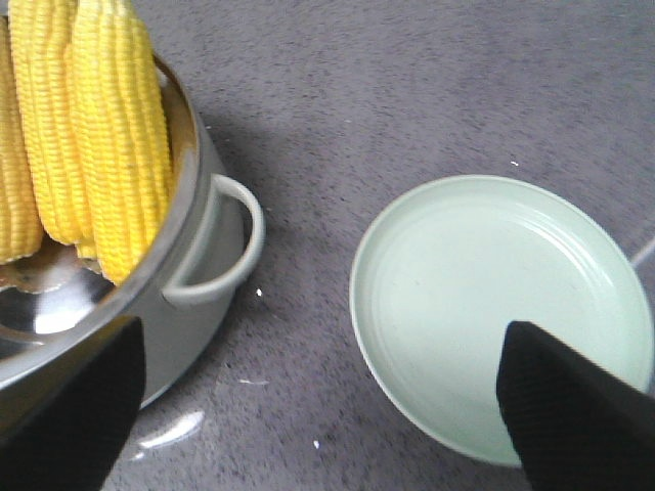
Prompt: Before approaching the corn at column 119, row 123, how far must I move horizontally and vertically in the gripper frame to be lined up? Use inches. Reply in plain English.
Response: To center the corn at column 119, row 123 on the tool axis, the gripper moves 4.3 inches left and 1.1 inches up.

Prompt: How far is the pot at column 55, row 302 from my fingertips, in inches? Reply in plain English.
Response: About 11.5 inches.

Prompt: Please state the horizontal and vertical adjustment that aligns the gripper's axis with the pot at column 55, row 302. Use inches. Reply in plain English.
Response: In the gripper's frame, pointing the fingers straight at the pot at column 55, row 302 calls for a shift of 7.1 inches left and 3.9 inches down.

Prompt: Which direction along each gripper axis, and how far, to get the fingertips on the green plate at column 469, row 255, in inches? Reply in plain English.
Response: It's 4.3 inches right, 3.4 inches down and 9.9 inches forward in the gripper's frame.

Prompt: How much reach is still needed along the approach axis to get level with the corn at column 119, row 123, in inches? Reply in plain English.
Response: Still 6.8 inches.

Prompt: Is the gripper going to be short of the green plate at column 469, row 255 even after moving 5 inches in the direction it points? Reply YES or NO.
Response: YES

